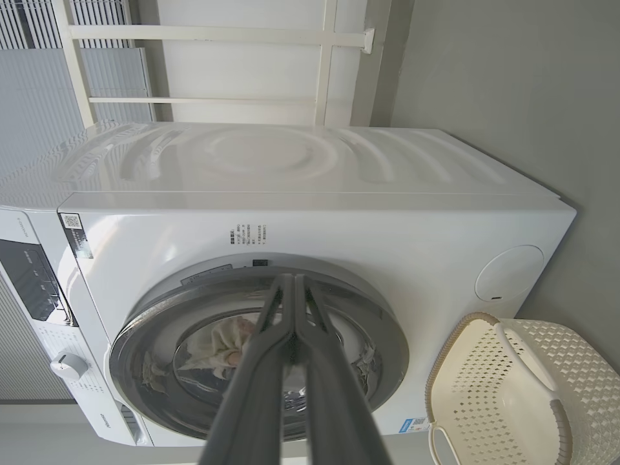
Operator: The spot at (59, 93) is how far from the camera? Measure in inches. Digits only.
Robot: 36.6
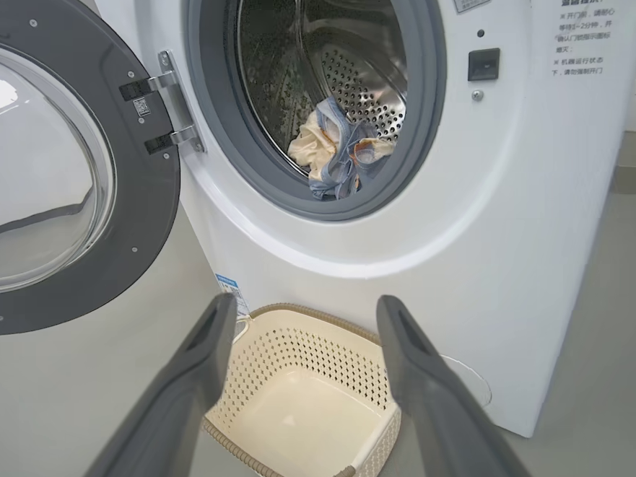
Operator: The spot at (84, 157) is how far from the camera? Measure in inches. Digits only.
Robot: 16.7
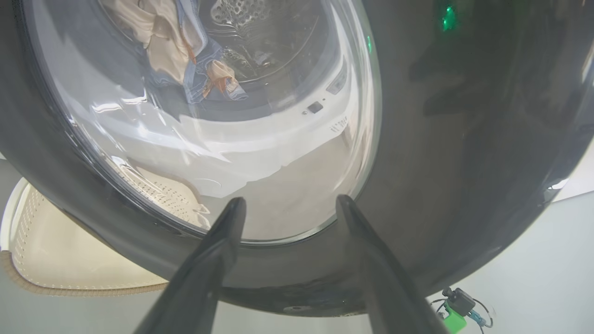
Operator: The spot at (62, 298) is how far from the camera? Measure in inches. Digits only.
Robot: 14.5
